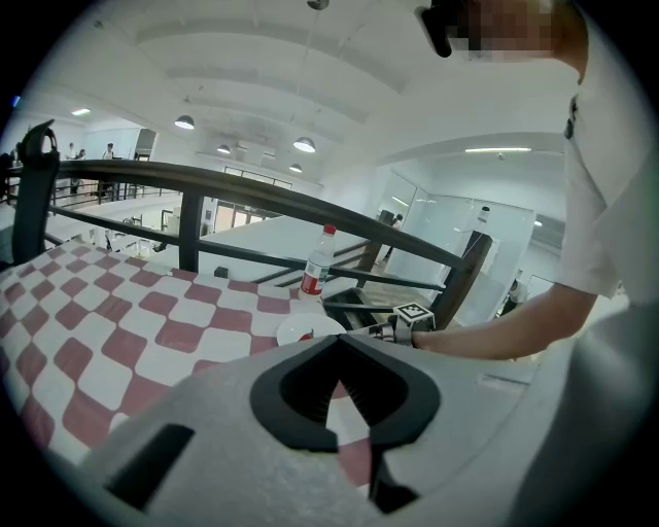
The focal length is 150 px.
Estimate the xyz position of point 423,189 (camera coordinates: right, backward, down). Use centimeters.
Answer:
(242.7, -364.5, -196.4)

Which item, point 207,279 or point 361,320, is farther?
point 361,320

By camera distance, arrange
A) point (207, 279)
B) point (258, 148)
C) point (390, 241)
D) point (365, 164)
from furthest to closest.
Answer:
point (258, 148) → point (365, 164) → point (390, 241) → point (207, 279)

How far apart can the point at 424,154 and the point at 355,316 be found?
2.524 meters

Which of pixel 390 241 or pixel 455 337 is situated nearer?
pixel 455 337

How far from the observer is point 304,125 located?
3.262 m

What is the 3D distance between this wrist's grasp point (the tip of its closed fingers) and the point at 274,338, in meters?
0.261

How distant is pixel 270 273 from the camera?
2.110 m

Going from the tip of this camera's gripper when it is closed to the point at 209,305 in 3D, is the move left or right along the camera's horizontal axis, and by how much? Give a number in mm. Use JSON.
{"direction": "left", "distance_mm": 303}

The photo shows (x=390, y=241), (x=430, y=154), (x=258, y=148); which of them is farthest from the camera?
(x=258, y=148)

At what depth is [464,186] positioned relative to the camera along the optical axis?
8.981 ft

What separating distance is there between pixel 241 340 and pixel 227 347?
0.108 feet

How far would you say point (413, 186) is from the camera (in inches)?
142.29

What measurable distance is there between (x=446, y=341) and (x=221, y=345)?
0.422 metres

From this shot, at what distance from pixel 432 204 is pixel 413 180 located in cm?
82.2

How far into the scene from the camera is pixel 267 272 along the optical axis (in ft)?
6.869

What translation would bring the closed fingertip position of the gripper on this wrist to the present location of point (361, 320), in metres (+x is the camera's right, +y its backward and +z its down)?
(0.392, -1.991, 0.765)

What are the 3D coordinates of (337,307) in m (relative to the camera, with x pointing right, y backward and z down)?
(0.018, -0.729, 0.214)

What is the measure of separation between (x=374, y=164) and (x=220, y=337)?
3.495 metres

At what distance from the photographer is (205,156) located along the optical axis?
3.794m

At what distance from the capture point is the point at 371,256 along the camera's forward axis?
256.0 cm

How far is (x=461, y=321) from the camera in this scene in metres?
2.522

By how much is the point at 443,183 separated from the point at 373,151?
2.084m

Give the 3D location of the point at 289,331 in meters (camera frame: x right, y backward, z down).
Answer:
(-0.100, -0.334, 0.160)

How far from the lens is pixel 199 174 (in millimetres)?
338

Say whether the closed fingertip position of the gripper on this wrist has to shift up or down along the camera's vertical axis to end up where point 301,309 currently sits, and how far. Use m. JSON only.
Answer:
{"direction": "down", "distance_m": 0.079}

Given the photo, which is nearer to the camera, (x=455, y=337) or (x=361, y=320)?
(x=455, y=337)
